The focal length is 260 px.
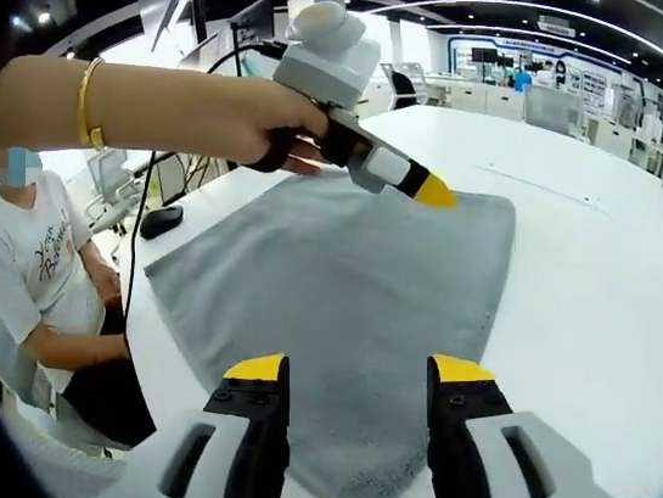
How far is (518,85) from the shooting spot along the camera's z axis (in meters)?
1.933

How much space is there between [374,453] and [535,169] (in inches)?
21.56

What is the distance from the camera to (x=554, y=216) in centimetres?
26.2

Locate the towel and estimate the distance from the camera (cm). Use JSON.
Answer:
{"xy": [340, 263], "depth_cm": 26.3}

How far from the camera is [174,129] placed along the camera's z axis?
4.88 inches

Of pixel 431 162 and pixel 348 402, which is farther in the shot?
pixel 431 162

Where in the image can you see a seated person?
(43, 277)

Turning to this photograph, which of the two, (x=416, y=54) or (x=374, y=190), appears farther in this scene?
(x=416, y=54)

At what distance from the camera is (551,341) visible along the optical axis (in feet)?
0.468

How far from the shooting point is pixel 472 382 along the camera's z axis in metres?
0.076

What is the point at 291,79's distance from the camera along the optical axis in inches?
5.96

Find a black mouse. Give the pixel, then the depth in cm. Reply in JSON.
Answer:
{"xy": [159, 219], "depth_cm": 38.5}

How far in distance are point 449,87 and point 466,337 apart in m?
3.169

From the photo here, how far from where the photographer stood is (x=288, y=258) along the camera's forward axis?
0.282m

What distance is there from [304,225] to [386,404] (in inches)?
9.31

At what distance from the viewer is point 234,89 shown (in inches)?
5.15

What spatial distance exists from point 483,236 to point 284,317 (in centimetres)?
23.1

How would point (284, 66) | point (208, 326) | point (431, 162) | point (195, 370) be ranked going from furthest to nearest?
point (431, 162)
point (208, 326)
point (195, 370)
point (284, 66)

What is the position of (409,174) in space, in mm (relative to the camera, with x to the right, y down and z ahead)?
(64, -62, 201)

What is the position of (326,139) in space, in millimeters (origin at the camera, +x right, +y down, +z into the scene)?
(-5, -84, 184)
